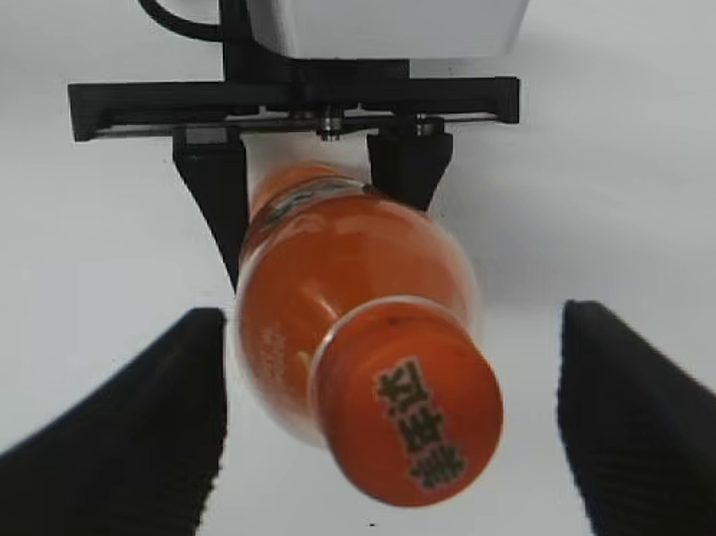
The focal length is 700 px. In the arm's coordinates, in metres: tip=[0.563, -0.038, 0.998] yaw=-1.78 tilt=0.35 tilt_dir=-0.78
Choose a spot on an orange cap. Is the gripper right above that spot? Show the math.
Orange cap: pixel (410, 417)
Going straight down, the gripper lands at: (399, 361)
Offset right in the image ≈ -0.001 m
Offset up in the image ≈ -0.004 m
Image right, in the arm's axes = (cos(yaw), sin(yaw)) = (cos(-1.78), sin(-1.78)) = (-0.208, -0.978)
Image up, in the arm's axes = (-sin(yaw), cos(yaw)) = (0.978, -0.208)
Move = offset right × image right + offset up × image up = -0.001 × (-0.208, -0.978) + (-0.004) × (0.978, -0.208) = (-0.004, 0.002) m
New position = tip + move = (0.563, -0.038) + (-0.004, 0.002) = (0.559, -0.036) m
Length of the move = √((-0.004)² + 0.002²) = 0.004 m
Lined up (within 0.02 m)? 0.004 < 0.02, so yes
